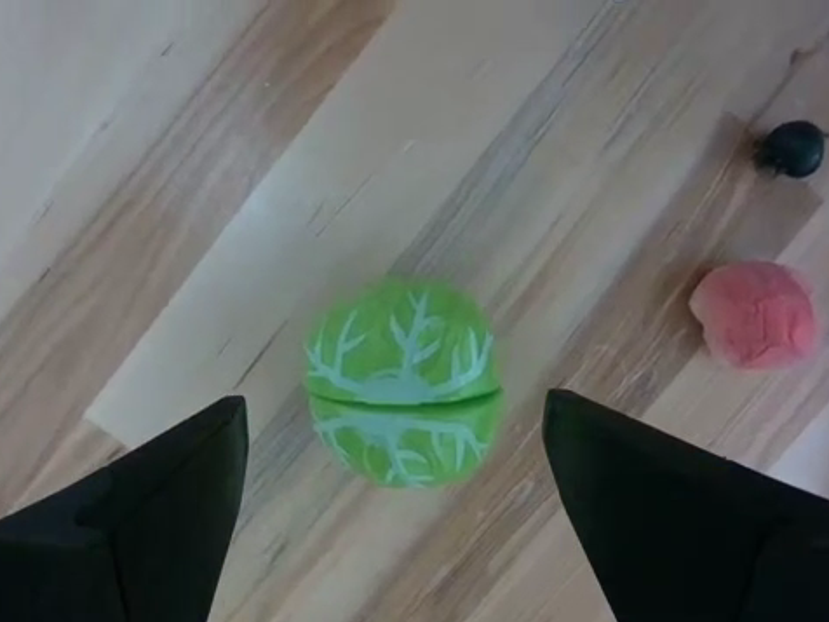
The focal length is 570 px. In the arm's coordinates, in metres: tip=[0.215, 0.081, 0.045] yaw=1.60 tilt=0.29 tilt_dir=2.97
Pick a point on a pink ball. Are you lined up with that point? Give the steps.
Pink ball: pixel (753, 314)
Where the gripper would land: (381, 396)
Offset right in the image: about 0.105 m
Offset up in the image: about 0.016 m
Image right, in the arm's axes = (cos(yaw), sin(yaw)) = (cos(1.60), sin(1.60)) = (-0.029, 1.000)
Image up, in the arm's axes = (-sin(yaw), cos(yaw)) = (-1.000, -0.029)
Move = offset right * image right + offset up * image up = 0.105 * (-0.029, 1.000) + 0.016 * (-1.000, -0.029) = (-0.019, 0.105) m
New position = tip + move = (0.215, 0.081) + (-0.019, 0.105) = (0.196, 0.186) m
Length of the move = sqrt((-0.019)^2 + 0.105^2) = 0.107 m
Lined up (within 0.02 m)? 0.107 >= 0.02, so no
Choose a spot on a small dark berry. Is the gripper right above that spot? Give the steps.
Small dark berry: pixel (789, 148)
Where the gripper would land: (381, 396)
Offset right in the image: about 0.116 m
Offset up in the image: about 0.062 m
Image right, in the arm's axes = (cos(yaw), sin(yaw)) = (cos(1.60), sin(1.60)) = (-0.029, 1.000)
Image up, in the arm's axes = (-sin(yaw), cos(yaw)) = (-1.000, -0.029)
Move = offset right * image right + offset up * image up = 0.116 * (-0.029, 1.000) + 0.062 * (-1.000, -0.029) = (-0.065, 0.114) m
New position = tip + move = (0.215, 0.081) + (-0.065, 0.114) = (0.150, 0.195) m
Length of the move = sqrt((-0.065)^2 + 0.114^2) = 0.131 m
Lined up (within 0.02 m)? 0.131 >= 0.02, so no
